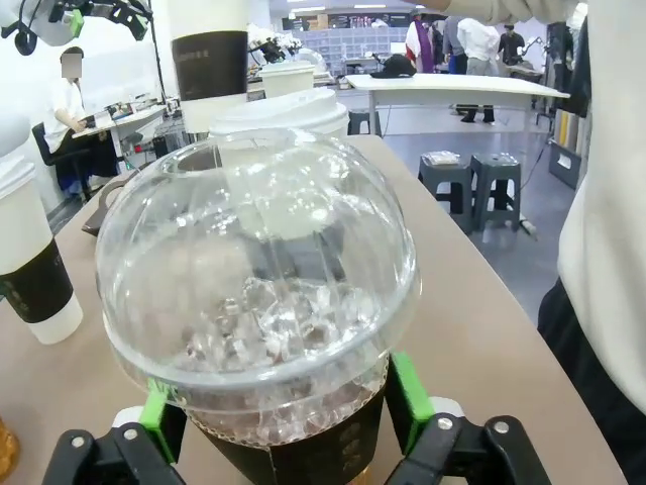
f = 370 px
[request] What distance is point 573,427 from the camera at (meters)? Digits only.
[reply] 0.176
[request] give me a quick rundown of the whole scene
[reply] A gripper with green pads holds a clear-lidded cup with ice in it over a tan table, with white-lidded paper cups in dark sleeves nearby. Behind it is a bright workspace with a white table, grey stools and several people. Someone in a light top is standing close by on the right.
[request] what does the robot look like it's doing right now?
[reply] It seems to be gripping a takeaway cup to pick it up or place it on the table.
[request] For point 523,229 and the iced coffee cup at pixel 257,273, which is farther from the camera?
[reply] point 523,229
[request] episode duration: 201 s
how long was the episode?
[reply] 201 s
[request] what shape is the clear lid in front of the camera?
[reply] It's a rounded dome.
